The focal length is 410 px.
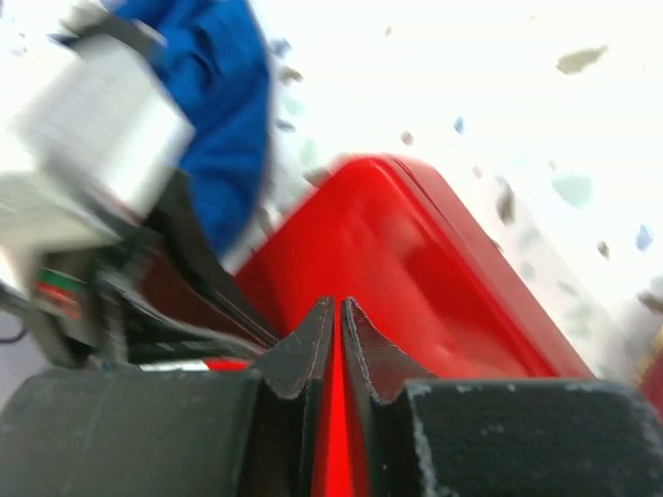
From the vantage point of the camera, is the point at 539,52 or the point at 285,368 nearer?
the point at 285,368

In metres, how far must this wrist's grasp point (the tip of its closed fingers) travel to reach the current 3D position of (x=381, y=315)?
0.049

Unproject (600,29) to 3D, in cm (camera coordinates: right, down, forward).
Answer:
(12.5, -10.8, 19.3)

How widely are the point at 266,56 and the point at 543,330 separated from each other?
24.8 cm

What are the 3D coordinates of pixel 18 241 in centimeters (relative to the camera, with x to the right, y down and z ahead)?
(-8.7, -0.4, 10.9)

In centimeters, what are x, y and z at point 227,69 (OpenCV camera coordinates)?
(-7.3, -12.0, 26.3)

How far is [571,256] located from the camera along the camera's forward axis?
21.2 cm

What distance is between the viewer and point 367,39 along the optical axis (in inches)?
9.91

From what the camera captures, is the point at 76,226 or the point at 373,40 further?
the point at 373,40

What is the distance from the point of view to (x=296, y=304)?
0.716 feet

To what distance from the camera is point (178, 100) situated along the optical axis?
279mm

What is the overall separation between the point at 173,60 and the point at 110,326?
0.674ft

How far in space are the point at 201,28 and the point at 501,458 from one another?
30.2cm

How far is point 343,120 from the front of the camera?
268 millimetres

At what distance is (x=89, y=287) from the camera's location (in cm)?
12.8

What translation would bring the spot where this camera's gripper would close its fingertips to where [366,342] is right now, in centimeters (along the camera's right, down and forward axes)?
(0.8, 0.4, -4.9)

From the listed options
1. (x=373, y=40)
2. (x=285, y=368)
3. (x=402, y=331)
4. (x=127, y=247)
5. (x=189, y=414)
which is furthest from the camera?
(x=373, y=40)

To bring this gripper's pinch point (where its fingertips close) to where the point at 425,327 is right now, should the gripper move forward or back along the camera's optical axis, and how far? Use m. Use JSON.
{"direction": "forward", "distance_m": 0.034}

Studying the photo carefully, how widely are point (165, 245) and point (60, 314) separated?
0.135 ft

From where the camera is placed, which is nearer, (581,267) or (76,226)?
(76,226)

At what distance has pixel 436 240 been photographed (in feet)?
0.581

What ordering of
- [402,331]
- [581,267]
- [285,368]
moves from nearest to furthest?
[285,368] → [402,331] → [581,267]

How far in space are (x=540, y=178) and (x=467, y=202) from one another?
0.040 metres

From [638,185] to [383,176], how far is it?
0.405ft

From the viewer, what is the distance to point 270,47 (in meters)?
0.288

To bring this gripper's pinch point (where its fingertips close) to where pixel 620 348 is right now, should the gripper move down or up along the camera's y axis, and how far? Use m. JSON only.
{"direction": "down", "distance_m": 0.030}

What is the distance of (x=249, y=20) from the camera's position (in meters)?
0.280
